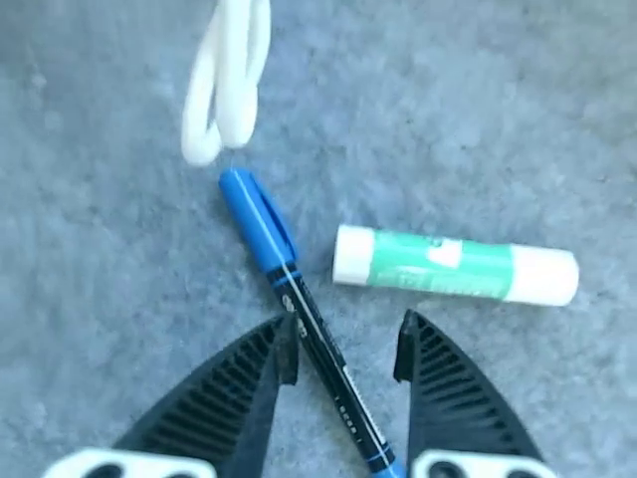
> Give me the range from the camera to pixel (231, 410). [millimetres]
approx. 90mm
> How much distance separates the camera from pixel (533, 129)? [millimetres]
approx. 180mm
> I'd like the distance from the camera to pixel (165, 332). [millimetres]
approx. 160mm
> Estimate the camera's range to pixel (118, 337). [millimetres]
approx. 159mm
